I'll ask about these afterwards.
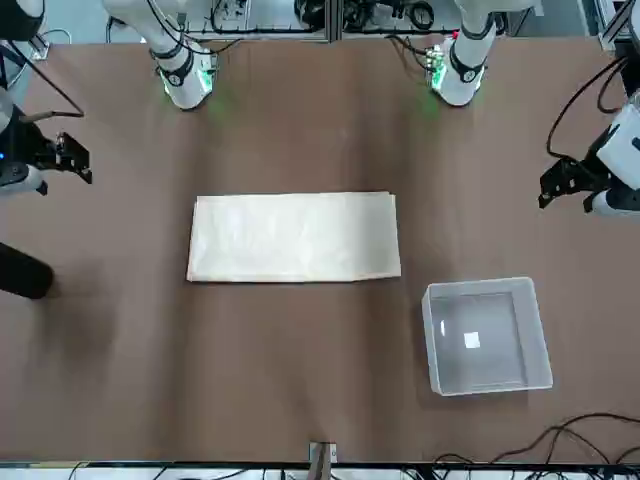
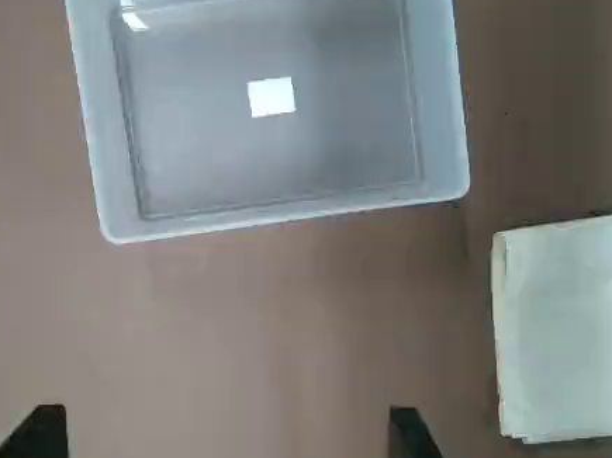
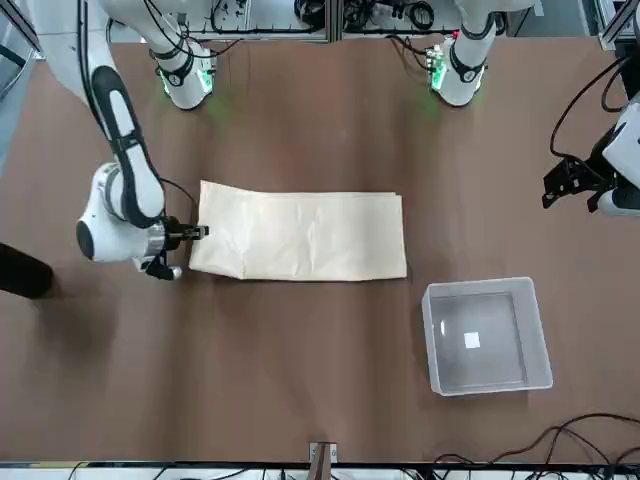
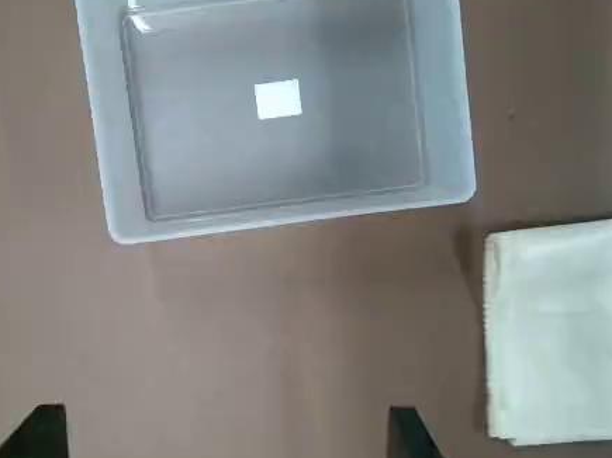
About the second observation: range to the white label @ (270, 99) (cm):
57
